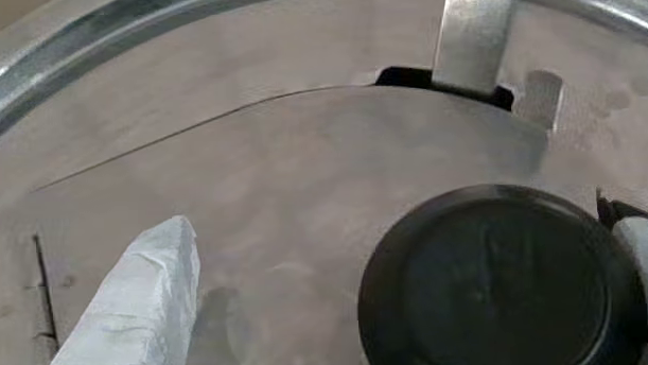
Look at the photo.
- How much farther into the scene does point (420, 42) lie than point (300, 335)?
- ~3.4 cm.
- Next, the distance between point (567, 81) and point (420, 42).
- ~3.4 cm.
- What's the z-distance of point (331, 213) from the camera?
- ~14.0 cm.
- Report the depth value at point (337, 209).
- ~14.0 cm.
